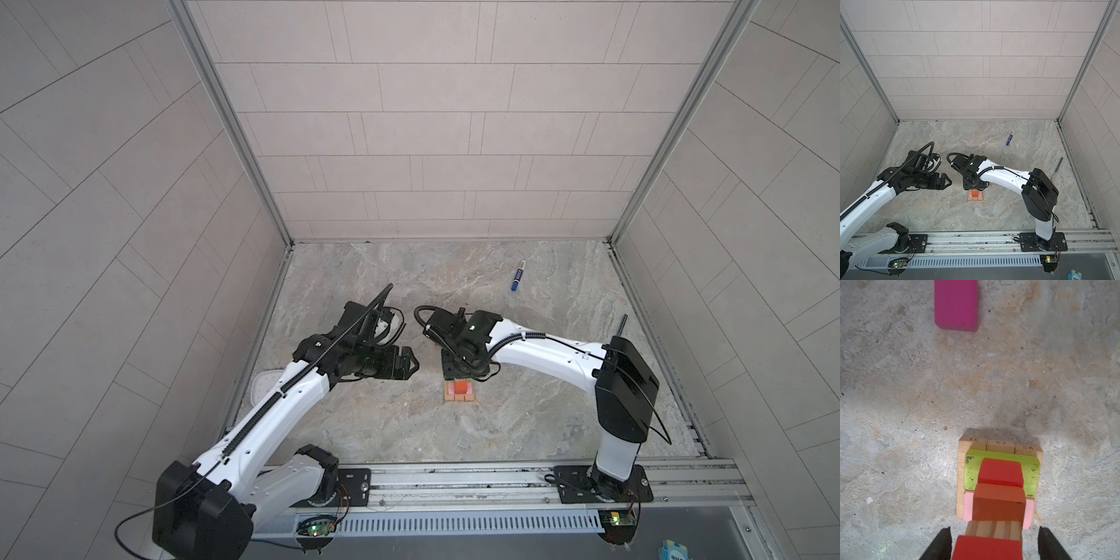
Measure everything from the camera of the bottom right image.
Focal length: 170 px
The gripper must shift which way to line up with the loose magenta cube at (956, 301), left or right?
Left for the loose magenta cube at (956, 301).
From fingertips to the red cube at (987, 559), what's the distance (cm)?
Around 2.1 cm, I'd say.
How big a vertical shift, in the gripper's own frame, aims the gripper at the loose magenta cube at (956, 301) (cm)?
Shift 11.5 cm up to line up.
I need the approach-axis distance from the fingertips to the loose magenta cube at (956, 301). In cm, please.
The loose magenta cube at (956, 301): 9.1 cm.
